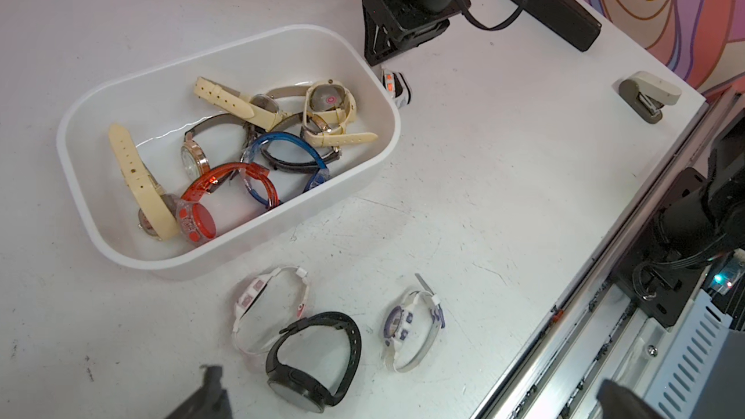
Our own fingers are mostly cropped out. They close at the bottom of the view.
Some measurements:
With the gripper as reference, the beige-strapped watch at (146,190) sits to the left.
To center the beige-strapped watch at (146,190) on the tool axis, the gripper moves 196 millimeters left and 45 millimeters down.
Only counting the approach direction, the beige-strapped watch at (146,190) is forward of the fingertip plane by 197 millimeters.
